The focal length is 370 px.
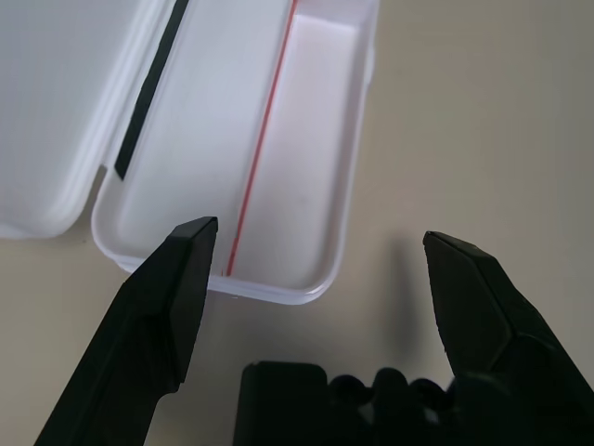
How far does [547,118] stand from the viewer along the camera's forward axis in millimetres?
160

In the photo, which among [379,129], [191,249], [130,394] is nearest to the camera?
[130,394]

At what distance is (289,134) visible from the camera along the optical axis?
5.71 inches

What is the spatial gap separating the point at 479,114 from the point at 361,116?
53 mm

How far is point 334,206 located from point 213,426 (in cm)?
8.4

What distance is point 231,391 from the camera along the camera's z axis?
0.12 metres

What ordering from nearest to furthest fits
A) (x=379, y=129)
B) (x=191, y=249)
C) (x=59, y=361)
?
(x=191, y=249)
(x=59, y=361)
(x=379, y=129)

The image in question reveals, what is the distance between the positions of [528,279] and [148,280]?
13.3 centimetres

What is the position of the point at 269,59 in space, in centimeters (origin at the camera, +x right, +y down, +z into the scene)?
(-1.1, -6.9, 15.5)

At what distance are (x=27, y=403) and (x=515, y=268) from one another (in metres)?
0.17

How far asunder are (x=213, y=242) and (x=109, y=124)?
0.190 feet

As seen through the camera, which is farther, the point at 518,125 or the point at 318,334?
the point at 518,125

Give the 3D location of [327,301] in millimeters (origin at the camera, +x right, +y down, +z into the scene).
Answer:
(11, 27, 129)

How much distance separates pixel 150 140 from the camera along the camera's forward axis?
140mm

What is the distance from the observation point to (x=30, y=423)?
11.3 cm

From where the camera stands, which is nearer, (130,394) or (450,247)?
(130,394)

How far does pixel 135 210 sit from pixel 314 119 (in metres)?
0.08

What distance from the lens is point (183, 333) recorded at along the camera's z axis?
8.5 centimetres

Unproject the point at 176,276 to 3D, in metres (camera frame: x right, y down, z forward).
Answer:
(-0.027, 0.012, 0.084)

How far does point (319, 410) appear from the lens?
0.06 metres

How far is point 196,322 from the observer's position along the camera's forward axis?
0.10m

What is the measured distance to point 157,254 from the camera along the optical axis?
0.09 meters

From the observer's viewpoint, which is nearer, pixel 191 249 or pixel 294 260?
pixel 191 249
